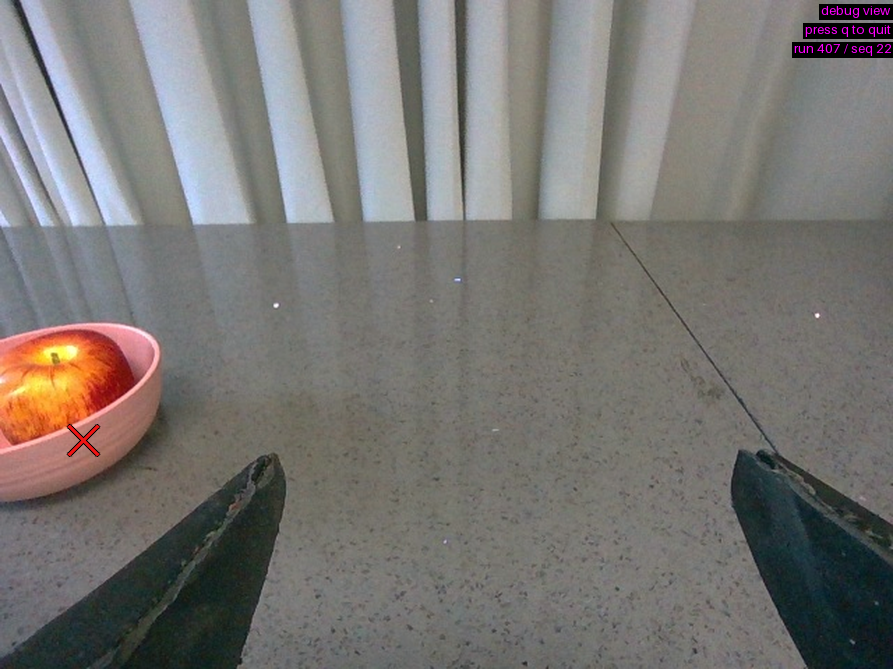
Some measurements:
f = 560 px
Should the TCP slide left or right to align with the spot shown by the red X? left
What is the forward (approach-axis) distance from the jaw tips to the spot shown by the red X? ~15.0 centimeters
